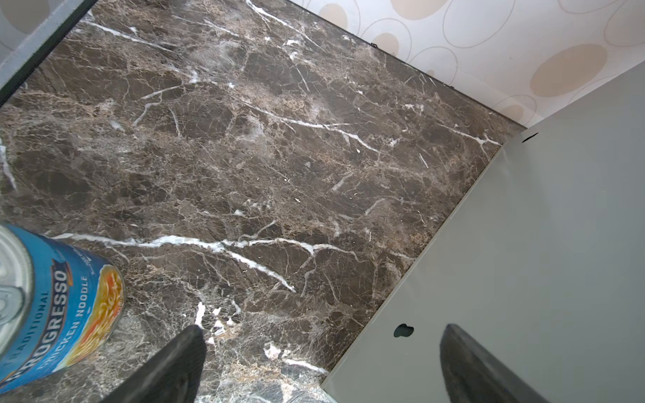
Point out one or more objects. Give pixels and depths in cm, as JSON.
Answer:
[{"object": "blue Progresso can", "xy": [58, 304], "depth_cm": 12.5}]

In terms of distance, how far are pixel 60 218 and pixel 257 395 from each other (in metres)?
0.23

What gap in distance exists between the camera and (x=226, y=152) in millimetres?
279

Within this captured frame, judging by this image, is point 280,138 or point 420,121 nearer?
point 280,138

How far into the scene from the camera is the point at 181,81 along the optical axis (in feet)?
0.95

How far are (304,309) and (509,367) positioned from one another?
171 mm

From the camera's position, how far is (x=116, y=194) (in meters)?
0.23

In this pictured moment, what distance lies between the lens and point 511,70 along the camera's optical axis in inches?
18.82

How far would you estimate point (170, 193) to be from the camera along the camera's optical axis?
0.24 m

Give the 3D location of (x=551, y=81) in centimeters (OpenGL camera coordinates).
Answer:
(46.0, 22.6, -48.3)

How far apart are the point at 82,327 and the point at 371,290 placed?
0.25 m

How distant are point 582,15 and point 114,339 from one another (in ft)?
2.41

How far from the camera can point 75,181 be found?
22.0cm

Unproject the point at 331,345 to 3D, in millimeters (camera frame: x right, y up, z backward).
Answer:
(10, -142, -249)

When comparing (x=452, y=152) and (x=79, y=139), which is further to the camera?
(x=452, y=152)

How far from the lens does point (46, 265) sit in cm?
12.2

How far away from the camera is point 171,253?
0.23 metres

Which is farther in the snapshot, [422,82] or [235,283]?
[422,82]
